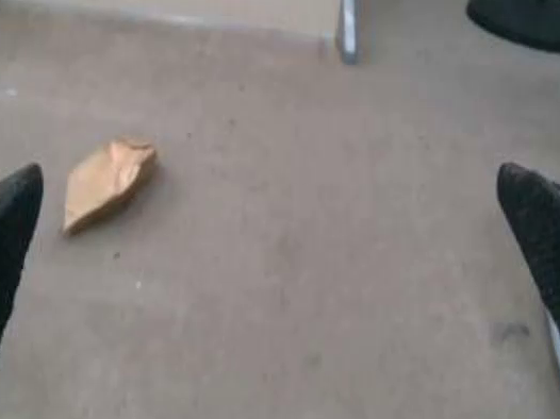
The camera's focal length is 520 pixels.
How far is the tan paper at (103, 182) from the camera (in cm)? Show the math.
Real size ≈ 16.1 cm
Endpoints: (65, 214), (151, 145)
Size in pixels = √((151 − 65)² + (214 − 145)²) = 110 px
Depth = focal length × real size ÷ size in pixels = 520 × 16.1 ÷ 110 = 76.1 cm
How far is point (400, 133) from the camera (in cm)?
106.5
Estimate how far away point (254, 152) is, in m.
0.970
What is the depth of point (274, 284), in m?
0.721
